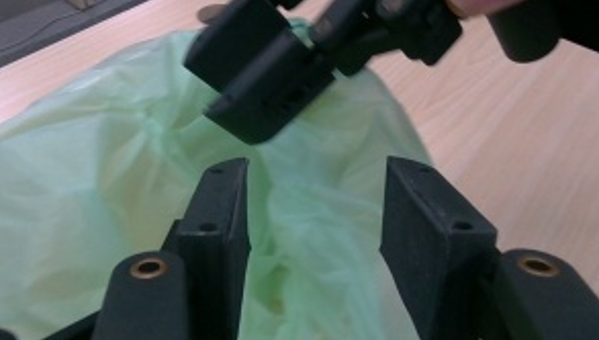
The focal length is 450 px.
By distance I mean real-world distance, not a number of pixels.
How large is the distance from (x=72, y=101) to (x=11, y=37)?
1.686 metres

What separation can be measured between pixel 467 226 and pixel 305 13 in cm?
49.7

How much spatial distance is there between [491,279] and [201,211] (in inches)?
2.00

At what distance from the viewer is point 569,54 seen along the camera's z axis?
51.7 centimetres

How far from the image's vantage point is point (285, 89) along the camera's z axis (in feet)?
0.470

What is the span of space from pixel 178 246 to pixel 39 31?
5.979ft

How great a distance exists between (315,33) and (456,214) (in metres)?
0.072

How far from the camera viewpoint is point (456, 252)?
0.244 ft

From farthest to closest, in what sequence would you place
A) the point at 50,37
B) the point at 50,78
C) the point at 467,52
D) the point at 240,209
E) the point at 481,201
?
the point at 50,37, the point at 467,52, the point at 50,78, the point at 481,201, the point at 240,209

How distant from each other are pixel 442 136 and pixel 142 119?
296mm

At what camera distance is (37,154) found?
16.9cm

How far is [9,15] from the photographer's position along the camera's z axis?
5.289ft

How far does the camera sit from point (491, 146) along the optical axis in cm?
40.8

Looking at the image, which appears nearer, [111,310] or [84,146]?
[111,310]

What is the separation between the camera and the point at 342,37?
12.7 cm

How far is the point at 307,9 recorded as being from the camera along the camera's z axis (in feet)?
1.762

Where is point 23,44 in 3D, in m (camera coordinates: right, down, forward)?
(-0.974, -0.444, 1.507)

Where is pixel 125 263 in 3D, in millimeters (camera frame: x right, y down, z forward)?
(-28, 15, 70)

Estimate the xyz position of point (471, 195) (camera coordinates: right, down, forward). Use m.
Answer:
(0.140, 0.021, 0.368)

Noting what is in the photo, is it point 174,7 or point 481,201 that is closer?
point 481,201

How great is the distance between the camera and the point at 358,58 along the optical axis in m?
0.132

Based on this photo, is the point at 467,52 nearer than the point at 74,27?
Yes

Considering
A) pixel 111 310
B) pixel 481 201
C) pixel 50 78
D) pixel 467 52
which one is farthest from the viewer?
pixel 467 52
